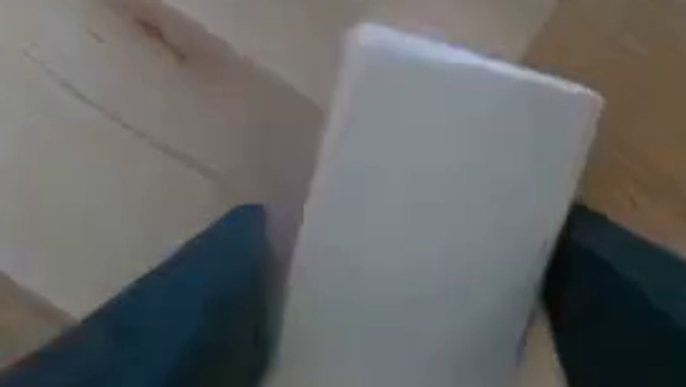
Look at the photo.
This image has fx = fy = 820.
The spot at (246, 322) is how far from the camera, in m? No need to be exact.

Approximately 0.09 m.

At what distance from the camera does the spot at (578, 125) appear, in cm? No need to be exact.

9 cm.

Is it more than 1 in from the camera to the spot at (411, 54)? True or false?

true

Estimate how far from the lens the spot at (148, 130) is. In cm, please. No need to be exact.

Its depth is about 11 cm.

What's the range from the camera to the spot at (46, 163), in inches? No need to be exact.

About 4 in from the camera.

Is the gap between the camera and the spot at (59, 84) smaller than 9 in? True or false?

true

